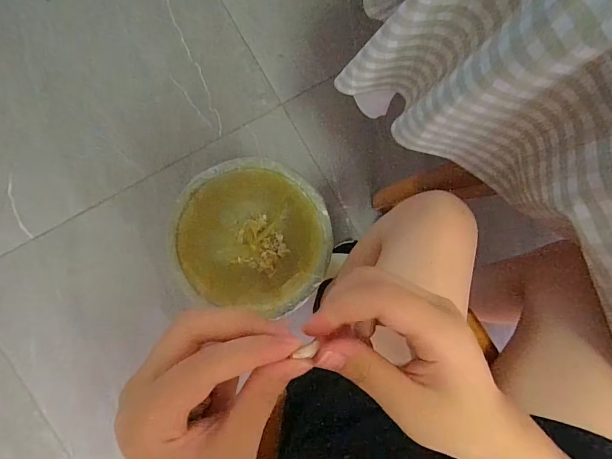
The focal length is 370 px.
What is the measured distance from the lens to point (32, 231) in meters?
0.85

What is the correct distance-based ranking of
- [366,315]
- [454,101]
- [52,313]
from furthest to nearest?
[52,313] > [454,101] > [366,315]

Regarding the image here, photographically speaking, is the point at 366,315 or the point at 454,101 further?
the point at 454,101

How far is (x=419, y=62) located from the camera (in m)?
0.44

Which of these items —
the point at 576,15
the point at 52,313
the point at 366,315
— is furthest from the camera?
the point at 52,313

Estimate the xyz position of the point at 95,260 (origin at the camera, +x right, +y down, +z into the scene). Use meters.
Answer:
(-0.489, 0.073, 0.865)

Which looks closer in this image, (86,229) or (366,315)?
(366,315)

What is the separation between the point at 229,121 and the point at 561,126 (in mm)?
731

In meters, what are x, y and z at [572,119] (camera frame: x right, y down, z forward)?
(0.209, -0.086, 0.296)

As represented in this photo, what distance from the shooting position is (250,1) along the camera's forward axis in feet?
2.97

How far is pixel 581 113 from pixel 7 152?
106.8 cm

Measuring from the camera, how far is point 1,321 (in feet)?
2.73

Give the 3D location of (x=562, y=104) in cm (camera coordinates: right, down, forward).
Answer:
(20.2, -9.8, 29.7)

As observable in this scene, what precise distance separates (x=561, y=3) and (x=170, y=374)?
1.040 ft

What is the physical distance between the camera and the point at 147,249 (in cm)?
88.5

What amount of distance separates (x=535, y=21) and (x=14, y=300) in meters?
1.05

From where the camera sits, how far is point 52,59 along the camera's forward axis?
34.68 inches

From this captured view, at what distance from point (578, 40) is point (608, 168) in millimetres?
93

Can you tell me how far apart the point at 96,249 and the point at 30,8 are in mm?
573

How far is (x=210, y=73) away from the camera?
898mm

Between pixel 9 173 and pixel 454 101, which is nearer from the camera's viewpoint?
pixel 454 101

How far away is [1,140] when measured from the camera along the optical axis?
0.87 metres

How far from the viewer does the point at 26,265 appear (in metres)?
0.85
